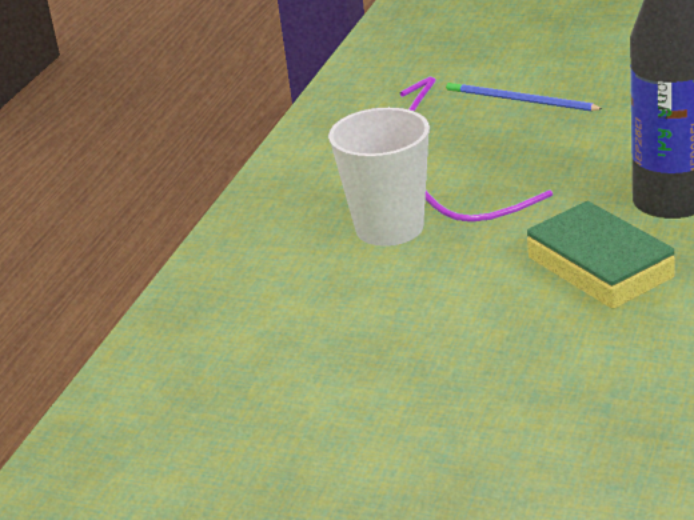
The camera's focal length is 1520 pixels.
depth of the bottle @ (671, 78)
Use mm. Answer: About 1089 mm.
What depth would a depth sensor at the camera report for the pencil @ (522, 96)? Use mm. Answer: About 1335 mm.
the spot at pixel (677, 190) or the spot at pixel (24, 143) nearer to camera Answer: The spot at pixel (677, 190).
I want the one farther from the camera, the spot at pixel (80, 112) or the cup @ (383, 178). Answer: The spot at pixel (80, 112).
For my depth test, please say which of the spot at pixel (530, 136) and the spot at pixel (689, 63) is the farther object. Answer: The spot at pixel (530, 136).
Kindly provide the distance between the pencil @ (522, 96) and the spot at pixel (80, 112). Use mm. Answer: About 1687 mm.
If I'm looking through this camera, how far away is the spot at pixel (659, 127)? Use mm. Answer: About 1114 mm.
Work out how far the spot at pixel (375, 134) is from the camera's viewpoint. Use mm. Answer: About 1178 mm.
